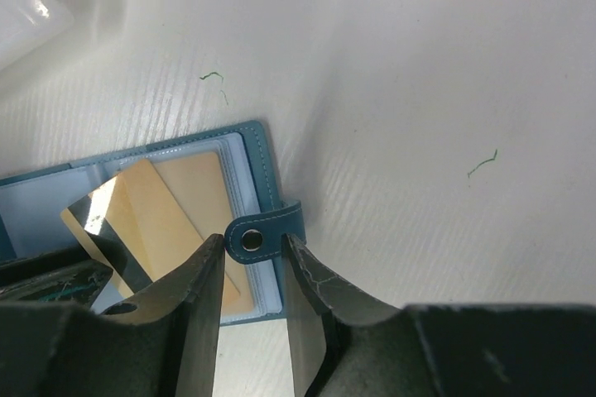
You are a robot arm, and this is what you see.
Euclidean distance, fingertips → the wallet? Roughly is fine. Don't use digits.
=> thirteen centimetres
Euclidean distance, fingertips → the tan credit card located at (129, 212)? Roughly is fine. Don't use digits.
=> seven centimetres
